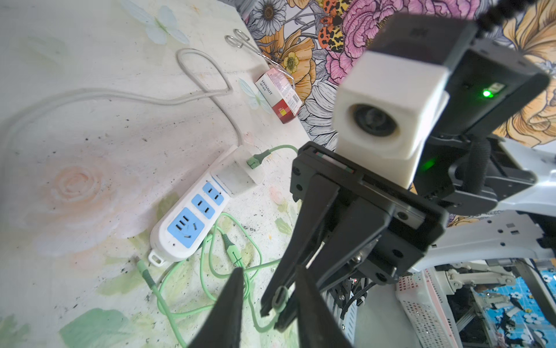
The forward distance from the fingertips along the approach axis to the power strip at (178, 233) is 107 mm.
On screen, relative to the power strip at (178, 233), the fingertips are lower.
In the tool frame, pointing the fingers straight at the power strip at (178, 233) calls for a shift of 108 mm left and 77 mm down.
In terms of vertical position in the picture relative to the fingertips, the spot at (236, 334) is further down.
